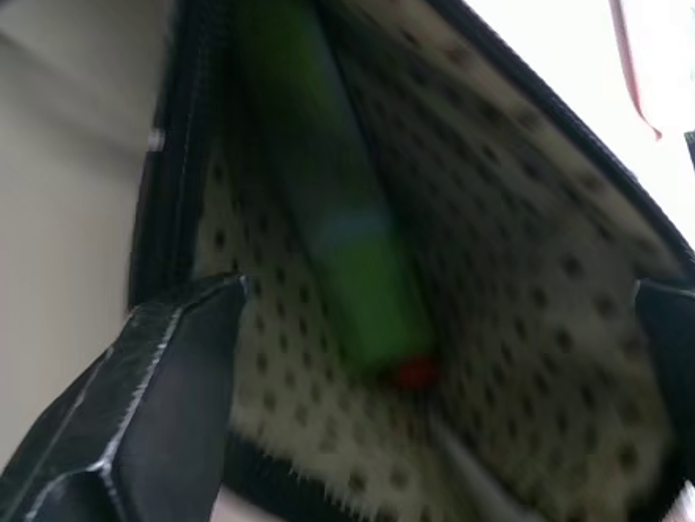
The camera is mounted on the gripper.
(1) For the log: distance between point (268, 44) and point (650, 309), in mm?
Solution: About 105 mm.
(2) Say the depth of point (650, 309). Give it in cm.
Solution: About 9 cm.
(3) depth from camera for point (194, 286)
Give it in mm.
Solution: About 88 mm.
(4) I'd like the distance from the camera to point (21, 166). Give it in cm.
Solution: About 13 cm.
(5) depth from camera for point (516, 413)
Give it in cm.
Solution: About 14 cm.
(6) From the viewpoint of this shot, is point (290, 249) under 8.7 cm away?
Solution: No.
